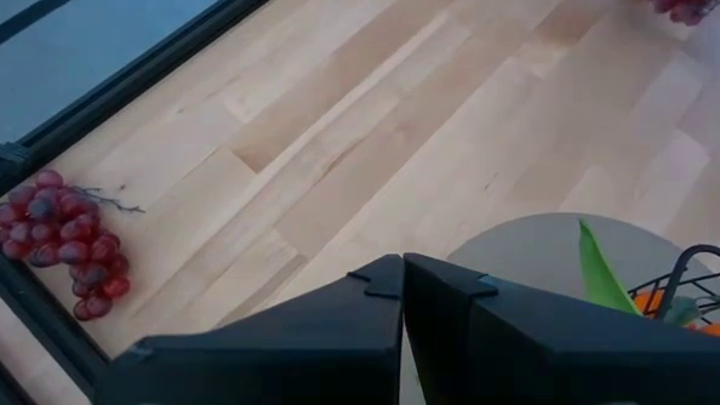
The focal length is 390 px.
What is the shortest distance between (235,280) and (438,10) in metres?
0.366

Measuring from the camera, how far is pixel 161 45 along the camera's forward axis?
0.387 metres

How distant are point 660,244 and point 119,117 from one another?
534mm

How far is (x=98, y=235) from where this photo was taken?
30.5cm

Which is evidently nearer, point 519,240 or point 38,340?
point 38,340

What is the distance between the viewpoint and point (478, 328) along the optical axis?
6.0cm

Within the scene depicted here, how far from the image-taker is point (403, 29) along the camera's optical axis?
0.437 metres

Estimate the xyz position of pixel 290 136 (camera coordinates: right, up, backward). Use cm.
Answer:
(-6.8, 6.4, -38.2)

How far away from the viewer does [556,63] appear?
0.438 meters

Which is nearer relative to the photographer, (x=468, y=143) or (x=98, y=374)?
(x=98, y=374)

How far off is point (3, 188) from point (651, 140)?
2.048ft

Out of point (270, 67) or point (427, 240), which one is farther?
point (270, 67)

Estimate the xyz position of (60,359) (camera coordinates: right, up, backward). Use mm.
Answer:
(-221, -116, -285)

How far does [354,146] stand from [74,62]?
1488 mm

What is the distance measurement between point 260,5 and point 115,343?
0.360m

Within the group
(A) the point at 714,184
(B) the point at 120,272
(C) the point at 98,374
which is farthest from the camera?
(A) the point at 714,184

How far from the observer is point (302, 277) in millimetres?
336

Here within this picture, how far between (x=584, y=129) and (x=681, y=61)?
0.169 meters

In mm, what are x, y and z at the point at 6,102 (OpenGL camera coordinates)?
(-1188, 336, -1319)

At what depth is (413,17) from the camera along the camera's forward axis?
1.457ft

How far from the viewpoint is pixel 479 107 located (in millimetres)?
410

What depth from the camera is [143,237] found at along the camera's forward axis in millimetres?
338

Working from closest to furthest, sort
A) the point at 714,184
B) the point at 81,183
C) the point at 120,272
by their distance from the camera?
the point at 120,272 < the point at 81,183 < the point at 714,184
